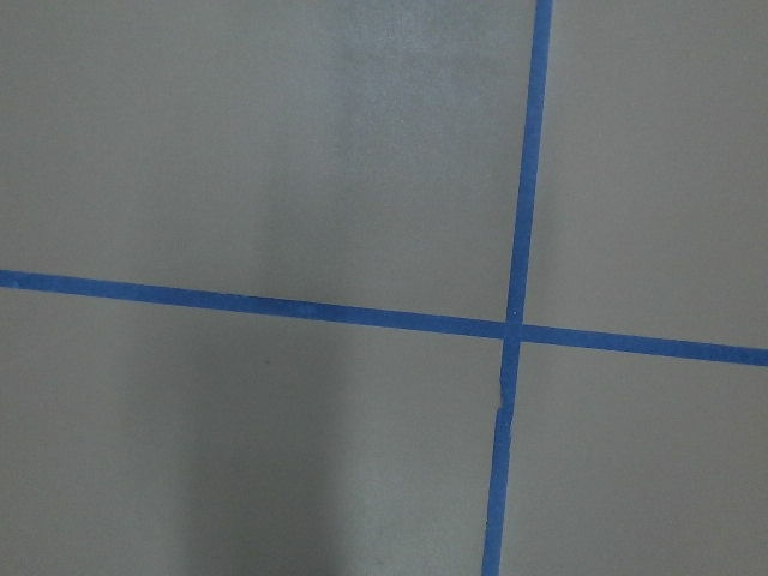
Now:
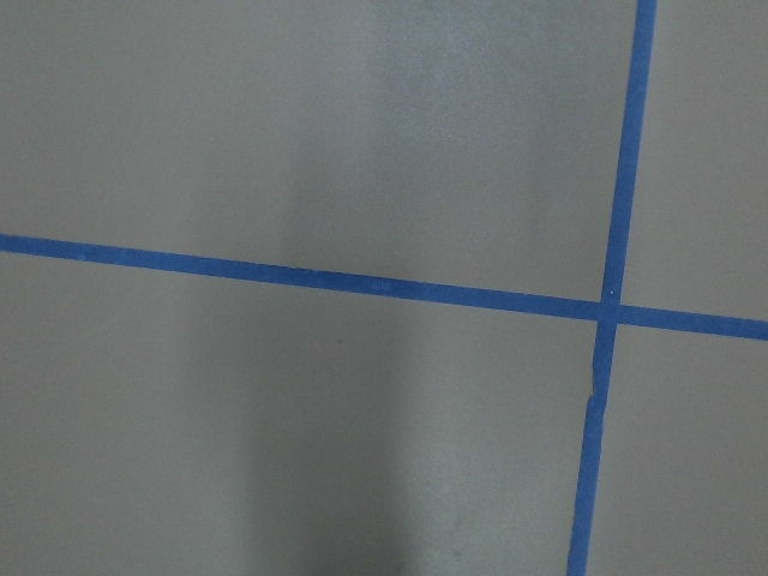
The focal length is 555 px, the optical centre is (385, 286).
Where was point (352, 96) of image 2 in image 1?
[279, 136]
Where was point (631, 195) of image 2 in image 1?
[530, 226]
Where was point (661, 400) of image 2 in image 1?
[561, 410]
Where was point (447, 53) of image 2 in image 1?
[365, 100]
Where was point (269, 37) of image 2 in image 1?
[202, 82]
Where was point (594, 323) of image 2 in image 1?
[500, 341]
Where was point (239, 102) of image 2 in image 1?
[173, 140]
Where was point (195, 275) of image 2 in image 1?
[127, 301]
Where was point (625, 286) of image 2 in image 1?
[527, 307]
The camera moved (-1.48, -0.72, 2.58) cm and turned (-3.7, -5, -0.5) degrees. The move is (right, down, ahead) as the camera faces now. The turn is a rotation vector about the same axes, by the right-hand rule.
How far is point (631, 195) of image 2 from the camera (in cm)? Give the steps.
Same point in image 1: (530, 226)
Lens distortion: small
Without the rotation = (530, 226) rotated by (3.7, 5, 0.5) degrees = (585, 189)
Parallax in x = 585 − 631 = -46 px
Pixels from centre = 585 − 385 = 200 px
Depth = (focal length × move right − pixels from centre × move ahead) ÷ parallax = (555 × (-1.48) − 200 × 2.58) ÷ (-46) = (-821.4 − 516) ÷ (-46) = -1337.4 ÷ (-46) = 29.1 cm
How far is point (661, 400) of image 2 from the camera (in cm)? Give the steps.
Same point in image 1: (561, 410)
Lens distortion: small
Without the rotation = (561, 410) rotated by (3.7, 5, 0.5) degrees = (612, 378)
Parallax in x = 612 − 661 = -49 px
Pixels from centre = 612 − 385 = 227 px
Depth = (focal length × move right − pixels from centre × move ahead) ÷ parallax = (555 × (-1.48) − 227 × 2.58) ÷ (-49) = (-821.4 − 585.66) ÷ (-49) = -1407.06 ÷ (-49) = 28.7 cm
